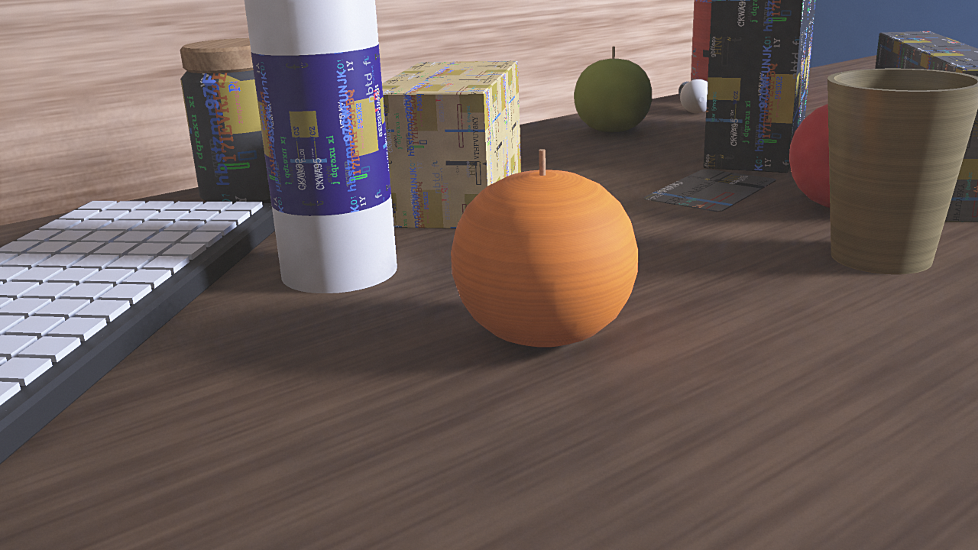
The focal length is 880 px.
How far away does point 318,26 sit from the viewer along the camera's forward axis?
38.9 cm

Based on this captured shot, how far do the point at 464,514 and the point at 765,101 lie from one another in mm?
428

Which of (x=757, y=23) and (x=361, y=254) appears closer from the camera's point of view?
(x=361, y=254)

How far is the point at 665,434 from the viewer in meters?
0.302

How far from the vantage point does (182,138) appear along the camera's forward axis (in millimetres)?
962

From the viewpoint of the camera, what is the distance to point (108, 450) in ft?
1.004

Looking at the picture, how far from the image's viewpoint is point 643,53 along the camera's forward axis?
134.3 centimetres

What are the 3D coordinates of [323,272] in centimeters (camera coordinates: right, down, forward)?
(-8.1, -0.1, 43.0)

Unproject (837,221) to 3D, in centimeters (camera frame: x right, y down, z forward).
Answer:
(17.3, -2.7, 43.7)

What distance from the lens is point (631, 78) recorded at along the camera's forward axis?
0.713 metres

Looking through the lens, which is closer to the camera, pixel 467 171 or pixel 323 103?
pixel 323 103

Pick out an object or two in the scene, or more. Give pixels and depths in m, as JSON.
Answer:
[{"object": "box", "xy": [449, 137], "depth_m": 0.500}, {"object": "cup", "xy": [895, 163], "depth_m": 0.403}]

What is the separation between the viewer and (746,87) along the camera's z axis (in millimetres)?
596

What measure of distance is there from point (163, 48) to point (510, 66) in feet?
1.661

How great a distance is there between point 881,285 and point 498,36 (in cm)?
84.3

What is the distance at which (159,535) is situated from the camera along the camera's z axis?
10.26 inches

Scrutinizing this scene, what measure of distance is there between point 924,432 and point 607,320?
119 millimetres
